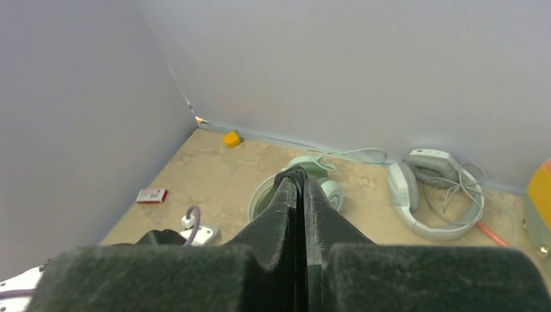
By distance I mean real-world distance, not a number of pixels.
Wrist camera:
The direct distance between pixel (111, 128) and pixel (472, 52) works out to 85.2 centimeters.
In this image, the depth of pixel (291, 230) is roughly 9.2 centimeters.
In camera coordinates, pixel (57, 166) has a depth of 83.2 centimeters.
